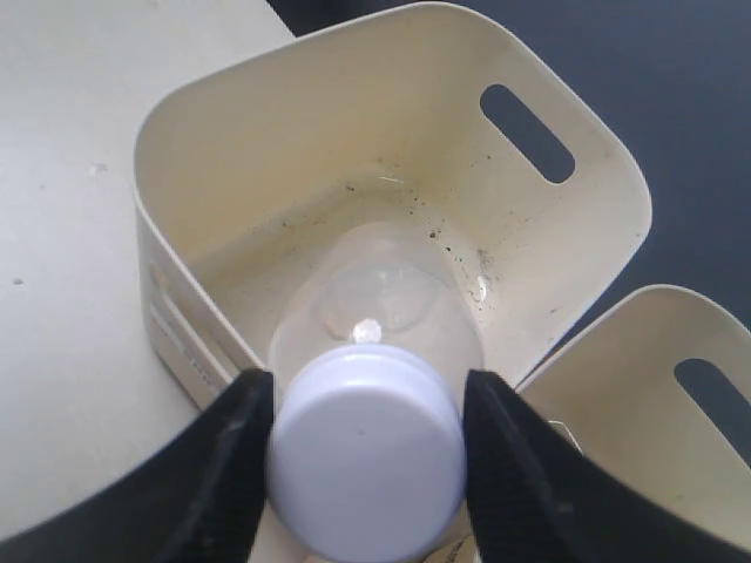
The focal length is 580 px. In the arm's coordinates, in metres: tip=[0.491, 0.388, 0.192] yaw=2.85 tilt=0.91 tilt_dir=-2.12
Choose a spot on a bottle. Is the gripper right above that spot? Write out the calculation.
Bottle: pixel (366, 466)
Where the gripper would land: (371, 410)
Error right in the image ≈ -0.006 m
Error up in the image ≈ -0.013 m
Image right, in the arm's axes = (cos(yaw), sin(yaw)) = (cos(2.85), sin(2.85)) = (-0.958, 0.287)
Image up, in the arm's axes = (-sin(yaw), cos(yaw)) = (-0.287, -0.958)
Move = error right * image right + error up * image up = -0.006 * (-0.958, 0.287) + (-0.013) * (-0.287, -0.958) = (0.009, 0.011) m
Goal = tip + move = (0.491, 0.388) + (0.009, 0.011) = (0.500, 0.399) m
Length of the move = sqrt(0.009^2 + 0.011^2) = 0.014 m
Lined up (within 0.02 m)? 0.014 < 0.02, so yes
